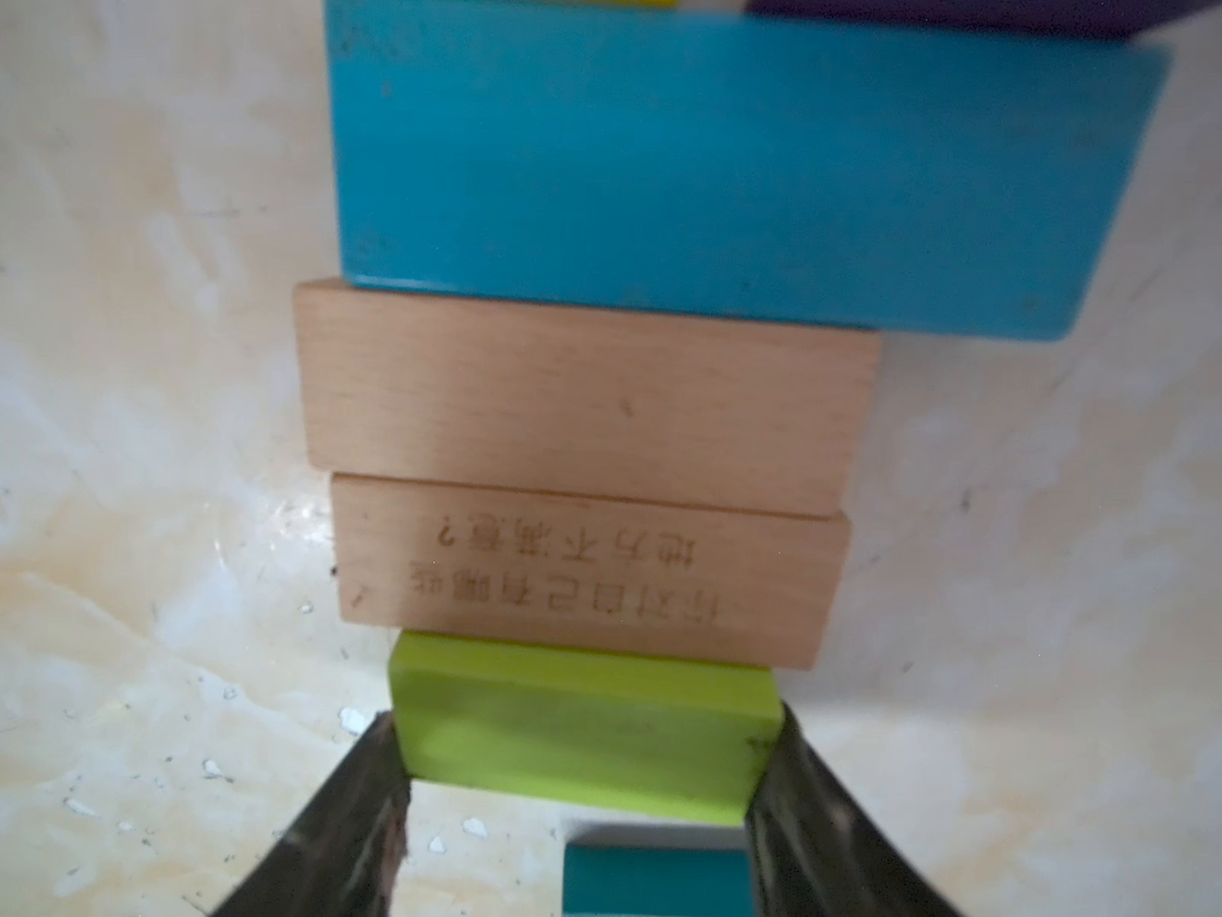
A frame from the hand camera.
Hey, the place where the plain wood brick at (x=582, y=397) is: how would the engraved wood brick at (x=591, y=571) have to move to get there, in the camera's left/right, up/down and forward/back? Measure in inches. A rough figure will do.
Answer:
left by 0; up by 1; back by 0
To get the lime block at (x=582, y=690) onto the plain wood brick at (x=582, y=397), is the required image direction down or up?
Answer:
up
